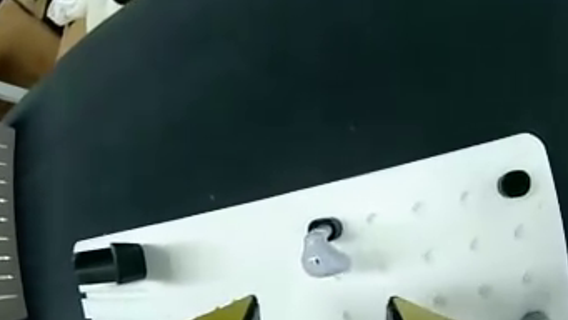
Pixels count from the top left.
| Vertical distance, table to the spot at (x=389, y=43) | 0.0 cm |
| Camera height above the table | 15.5 cm |
